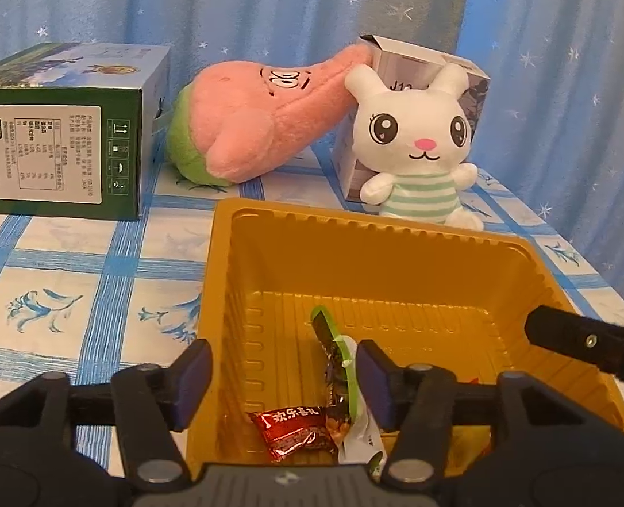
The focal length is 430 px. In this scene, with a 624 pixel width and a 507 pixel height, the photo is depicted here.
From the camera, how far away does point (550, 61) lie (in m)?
0.616

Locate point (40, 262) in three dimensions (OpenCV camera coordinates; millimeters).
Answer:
(-226, 9, 307)

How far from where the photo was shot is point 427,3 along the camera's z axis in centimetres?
54.2

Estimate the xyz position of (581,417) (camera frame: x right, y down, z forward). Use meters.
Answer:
(0.056, 0.034, 0.071)

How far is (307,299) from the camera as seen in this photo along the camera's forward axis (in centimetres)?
34.3

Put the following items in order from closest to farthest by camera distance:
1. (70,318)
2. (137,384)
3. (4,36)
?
(137,384), (70,318), (4,36)

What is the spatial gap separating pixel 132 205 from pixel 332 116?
0.233 metres

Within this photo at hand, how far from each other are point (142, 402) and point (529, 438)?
7.6 cm

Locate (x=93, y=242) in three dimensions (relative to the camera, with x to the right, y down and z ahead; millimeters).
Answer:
(-192, -9, 344)

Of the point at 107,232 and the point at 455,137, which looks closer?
the point at 107,232

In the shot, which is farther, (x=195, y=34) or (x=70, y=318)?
(x=195, y=34)

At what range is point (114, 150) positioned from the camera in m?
0.341

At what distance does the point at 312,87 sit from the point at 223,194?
6.03 inches

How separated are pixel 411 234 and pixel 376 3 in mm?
409

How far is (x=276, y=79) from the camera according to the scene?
458 mm

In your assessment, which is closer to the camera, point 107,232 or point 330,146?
point 107,232

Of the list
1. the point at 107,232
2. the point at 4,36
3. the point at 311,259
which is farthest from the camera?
the point at 4,36

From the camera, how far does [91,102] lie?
312 mm

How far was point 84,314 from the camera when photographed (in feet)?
0.918

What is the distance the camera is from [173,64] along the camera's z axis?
648mm

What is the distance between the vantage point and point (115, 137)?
33.4cm

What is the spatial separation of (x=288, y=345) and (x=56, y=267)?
20.1 cm

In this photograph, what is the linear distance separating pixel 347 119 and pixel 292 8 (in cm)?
28.5
